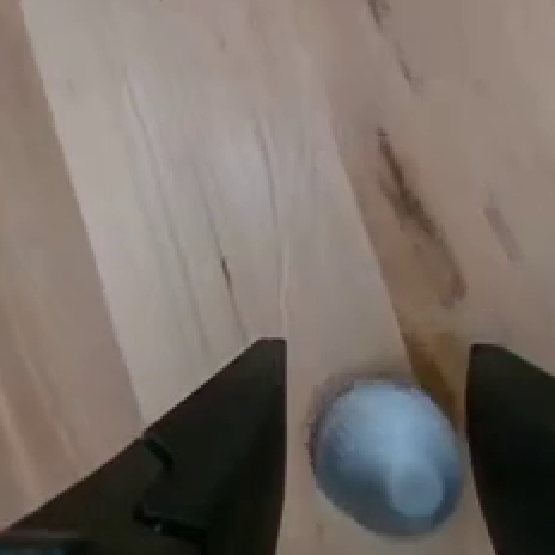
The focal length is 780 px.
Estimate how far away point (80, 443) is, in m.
0.123
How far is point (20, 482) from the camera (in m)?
0.122
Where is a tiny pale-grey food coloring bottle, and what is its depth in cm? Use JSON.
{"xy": [386, 458], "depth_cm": 8.6}
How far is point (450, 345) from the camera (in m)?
0.128
